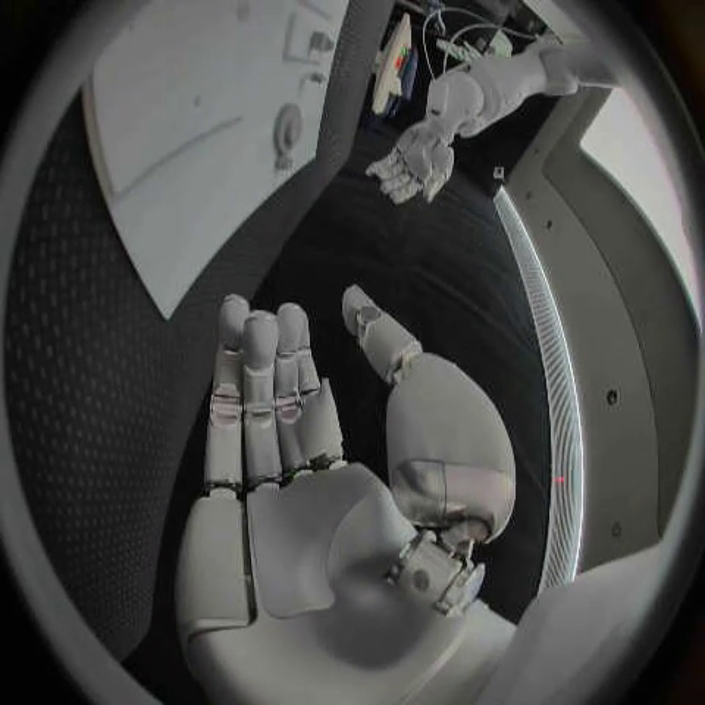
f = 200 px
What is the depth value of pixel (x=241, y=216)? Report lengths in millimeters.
The camera is 201 millimeters from pixel (x=241, y=216).
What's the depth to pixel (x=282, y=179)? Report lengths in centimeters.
Around 25.0 centimeters.
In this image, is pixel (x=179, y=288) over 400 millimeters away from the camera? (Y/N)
N
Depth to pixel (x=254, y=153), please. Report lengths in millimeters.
166 millimeters from the camera.
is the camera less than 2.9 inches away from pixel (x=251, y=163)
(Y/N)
N
